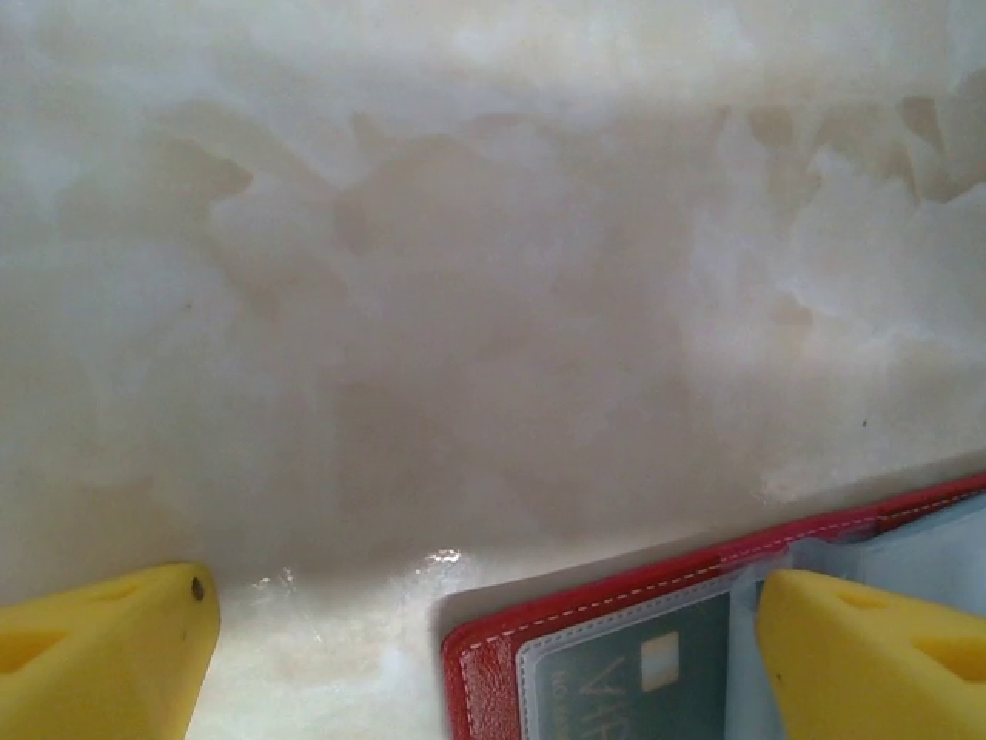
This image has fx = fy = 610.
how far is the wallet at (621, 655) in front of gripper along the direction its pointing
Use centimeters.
Approximately 1.3 centimeters.
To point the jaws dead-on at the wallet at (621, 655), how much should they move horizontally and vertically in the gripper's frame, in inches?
Move 1.0 inches to the right and 1.2 inches down.
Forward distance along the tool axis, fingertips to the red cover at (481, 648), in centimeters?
Still 0.7 centimeters.
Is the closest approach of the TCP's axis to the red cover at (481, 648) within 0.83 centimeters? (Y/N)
N
